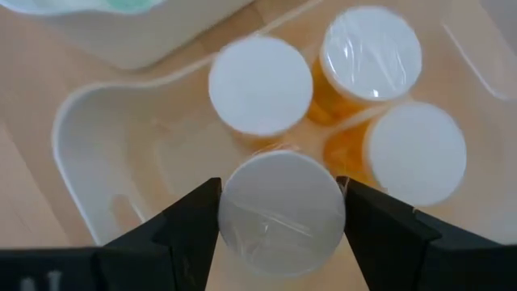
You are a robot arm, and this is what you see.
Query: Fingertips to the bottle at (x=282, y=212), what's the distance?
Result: 2.5 centimetres
